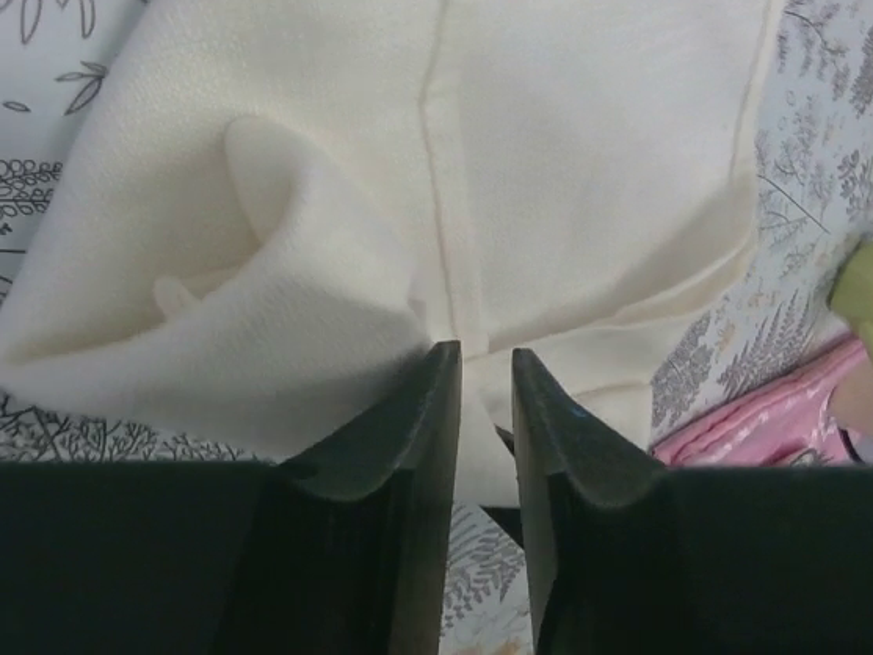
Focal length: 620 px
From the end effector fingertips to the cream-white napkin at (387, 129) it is 5.8 centimetres.
